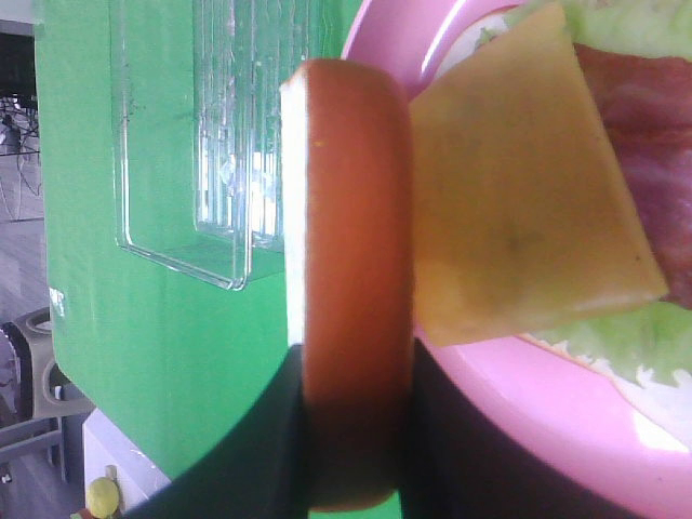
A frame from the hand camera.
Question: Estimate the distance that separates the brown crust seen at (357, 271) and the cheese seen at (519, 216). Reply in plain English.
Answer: Measured in 3D, the distance from the brown crust seen at (357, 271) to the cheese seen at (519, 216) is 3.1 inches.

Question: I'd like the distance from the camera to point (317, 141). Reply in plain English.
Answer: In this image, the depth of point (317, 141) is roughly 3.3 inches.

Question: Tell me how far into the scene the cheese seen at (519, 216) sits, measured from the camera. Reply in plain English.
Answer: Along the camera's viewing axis, the cheese seen at (519, 216) is 5.8 inches out.

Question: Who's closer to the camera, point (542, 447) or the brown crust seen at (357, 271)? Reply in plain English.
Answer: Depth-wise, of point (542, 447) and the brown crust seen at (357, 271), the nearer is the brown crust seen at (357, 271).

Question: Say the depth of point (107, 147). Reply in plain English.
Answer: The z-distance from the camera to point (107, 147) is 18.2 inches.

